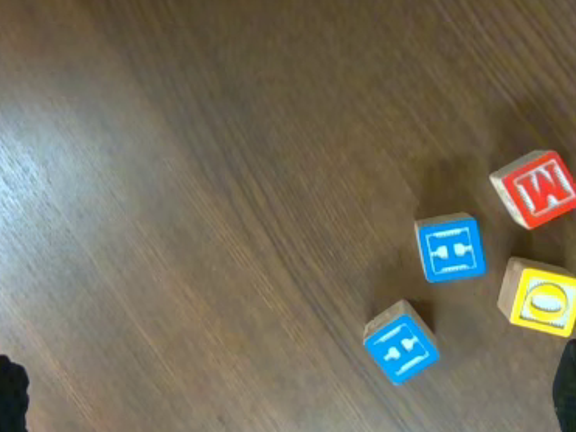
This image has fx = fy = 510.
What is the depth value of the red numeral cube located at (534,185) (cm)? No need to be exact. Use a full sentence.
The red numeral cube located at (534,185) is at a depth of 25 centimetres.
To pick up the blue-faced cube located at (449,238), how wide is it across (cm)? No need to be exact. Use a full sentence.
In reality, the blue-faced cube located at (449,238) is 3 centimetres wide.
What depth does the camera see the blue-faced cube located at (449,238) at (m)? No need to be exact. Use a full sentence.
From where the picture was taken, the blue-faced cube located at (449,238) is about 0.26 metres away.
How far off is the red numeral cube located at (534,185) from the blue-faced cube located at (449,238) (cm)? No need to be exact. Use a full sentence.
The segment joining the blue-faced cube located at (449,238) and the red numeral cube located at (534,185) has a length of 5 centimetres.
